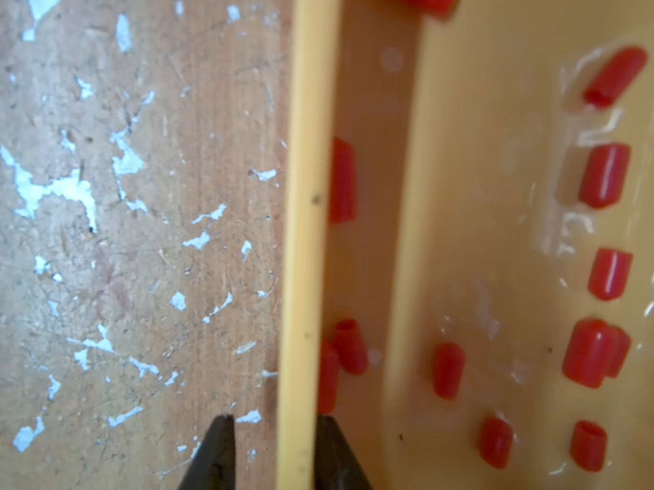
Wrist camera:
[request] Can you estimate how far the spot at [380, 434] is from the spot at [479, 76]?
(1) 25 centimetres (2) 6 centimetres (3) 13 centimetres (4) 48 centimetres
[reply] (3)
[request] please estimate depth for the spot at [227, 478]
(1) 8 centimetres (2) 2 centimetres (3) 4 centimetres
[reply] (1)
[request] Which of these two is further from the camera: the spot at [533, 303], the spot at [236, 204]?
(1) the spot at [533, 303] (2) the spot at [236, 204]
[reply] (1)
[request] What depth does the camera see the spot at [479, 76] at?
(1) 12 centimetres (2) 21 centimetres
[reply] (1)
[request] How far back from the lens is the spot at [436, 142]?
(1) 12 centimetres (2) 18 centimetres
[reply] (1)
